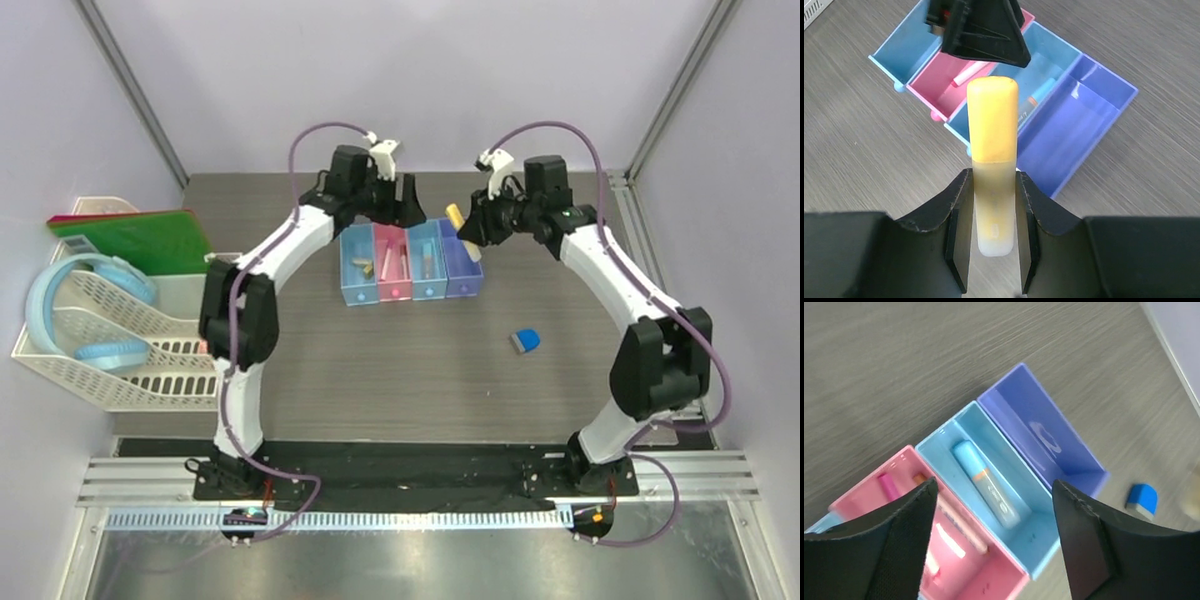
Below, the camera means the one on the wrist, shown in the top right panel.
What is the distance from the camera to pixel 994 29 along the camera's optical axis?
21.2 centimetres

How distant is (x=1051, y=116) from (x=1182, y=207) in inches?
7.71

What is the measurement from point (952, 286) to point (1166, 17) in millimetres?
429

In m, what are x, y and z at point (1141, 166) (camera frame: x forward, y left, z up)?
(0.333, -0.179, -0.023)

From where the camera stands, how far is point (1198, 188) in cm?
31.8

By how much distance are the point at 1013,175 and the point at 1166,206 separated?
0.277 meters

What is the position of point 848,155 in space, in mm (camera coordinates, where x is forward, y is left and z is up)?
(412, 244, -11)

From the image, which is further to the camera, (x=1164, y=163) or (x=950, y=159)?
(x=950, y=159)

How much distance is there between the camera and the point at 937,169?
1.254 ft

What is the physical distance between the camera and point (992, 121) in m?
0.115

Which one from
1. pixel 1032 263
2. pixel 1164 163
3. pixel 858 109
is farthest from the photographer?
pixel 858 109

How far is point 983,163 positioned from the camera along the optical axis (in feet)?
0.420

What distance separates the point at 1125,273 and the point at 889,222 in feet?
0.107

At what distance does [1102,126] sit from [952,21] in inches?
9.39

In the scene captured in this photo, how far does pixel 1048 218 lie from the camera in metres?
0.081

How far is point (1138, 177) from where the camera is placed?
332 millimetres

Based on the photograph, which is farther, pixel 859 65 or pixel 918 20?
pixel 859 65

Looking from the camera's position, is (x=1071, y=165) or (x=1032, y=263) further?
(x=1071, y=165)

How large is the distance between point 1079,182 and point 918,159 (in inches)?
9.11

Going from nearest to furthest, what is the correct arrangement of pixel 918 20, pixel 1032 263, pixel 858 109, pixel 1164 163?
pixel 1032 263 < pixel 1164 163 < pixel 918 20 < pixel 858 109

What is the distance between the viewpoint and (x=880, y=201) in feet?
1.281

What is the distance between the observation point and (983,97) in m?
0.110

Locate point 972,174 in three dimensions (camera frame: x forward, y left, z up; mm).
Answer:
(136, 15, -13)
